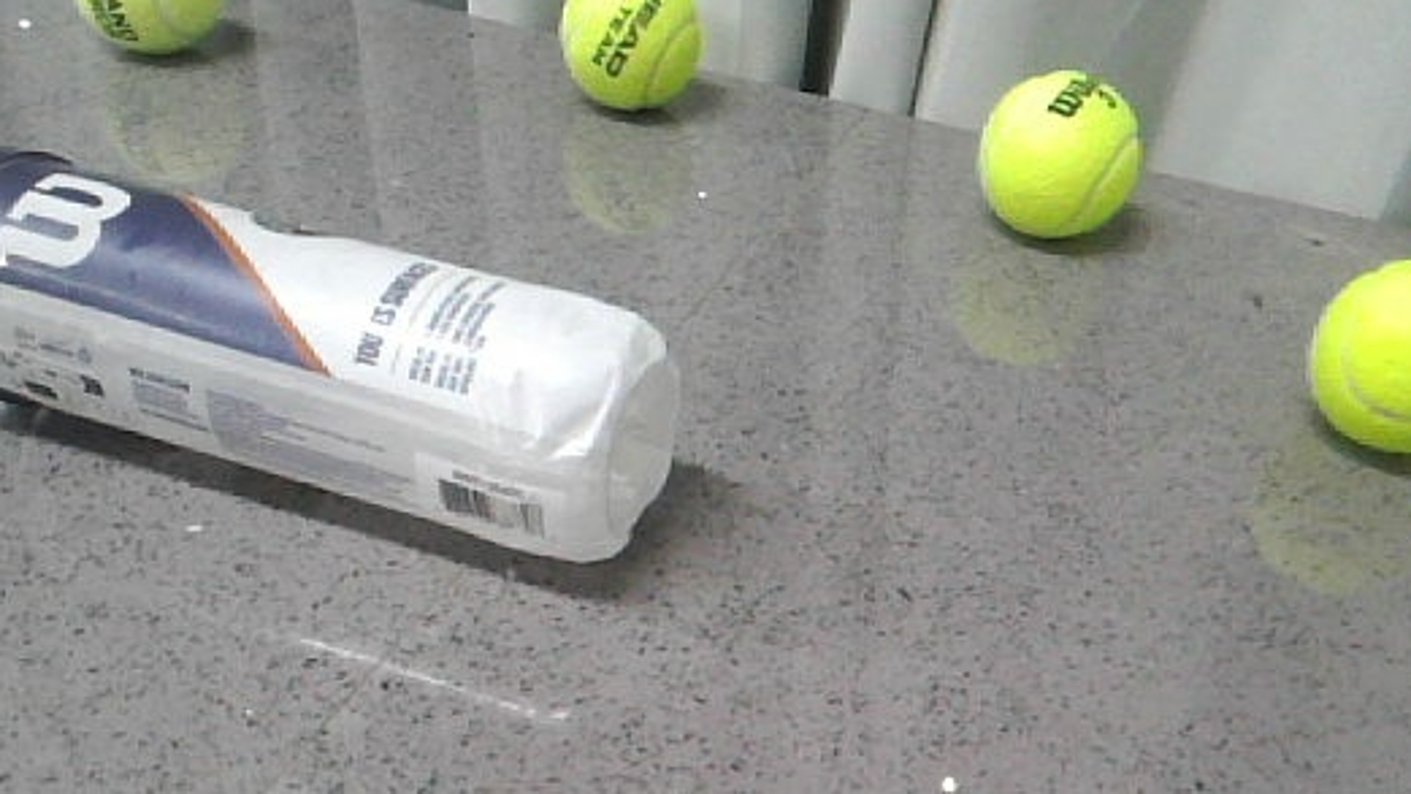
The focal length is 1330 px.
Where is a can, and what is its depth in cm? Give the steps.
Pixel: (464, 397)
Edges: (257, 466), (324, 237)
Size in the image = sqrt((324 - 257)^2 + (466 - 237)^2) = 239 px
Real size ≈ 6.7 cm
Depth = focal length * real size / size in the image = 1330 * 6.7 / 239 = 37.3 cm
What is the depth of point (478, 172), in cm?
58.8
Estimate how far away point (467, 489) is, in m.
0.36
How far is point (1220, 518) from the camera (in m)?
0.44
